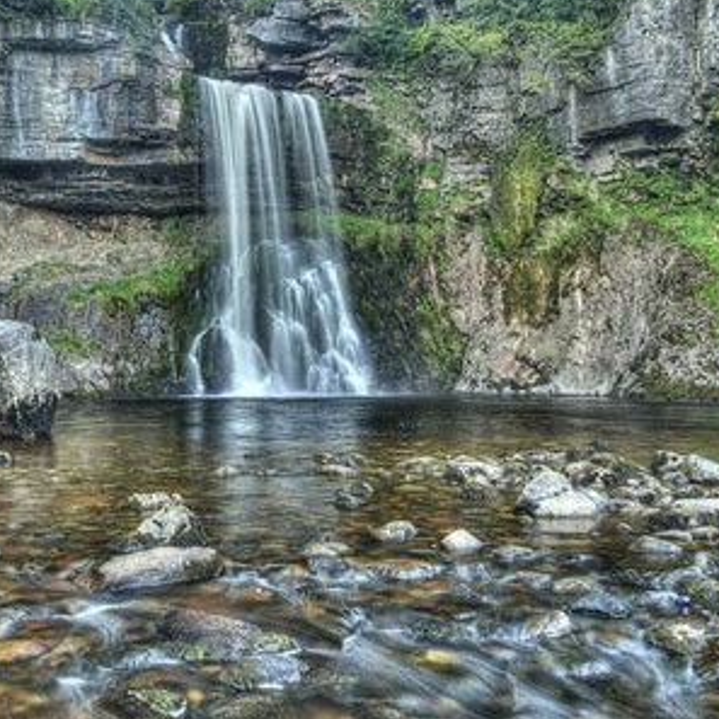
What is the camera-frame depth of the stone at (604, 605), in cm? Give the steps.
Edge pixels: (571, 601), (631, 612)
Real span across the line of sight ≈ 38.3 cm
Span in the image = √((631 − 571)² + (612 − 601)²) = 61 px
Focal length ≈ 870 px
Depth = focal length × real span / span in the image = 870 × 38.3 / 61 = 546.2 cm
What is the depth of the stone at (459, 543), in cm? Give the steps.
Edge pixels: (440, 541), (482, 542)
Real span across the line of sight ≈ 34.5 cm
Span in the image = √((482 − 440)² + (542 − 541)²) = 42 px
Depth = focal length × real span / span in the image = 870 × 34.5 / 42 = 714.6 cm
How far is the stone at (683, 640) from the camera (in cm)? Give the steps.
Edge pixels: (649, 637), (711, 637)
Real span across the line of sight ≈ 35.0 cm
Span in the image = 711 − 649 = 62 px
Depth = focal length × real span / span in the image = 870 × 35.0 / 62 = 491.1 cm
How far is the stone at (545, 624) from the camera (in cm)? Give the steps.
Edge pixels: (523, 628), (573, 622)
Real span across the line of sight ≈ 30.2 cm
Span in the image = √((573 − 523)² + (628 − 622)²) = 50 px
Depth = focal length × real span / span in the image = 870 × 30.2 / 50 = 525.5 cm
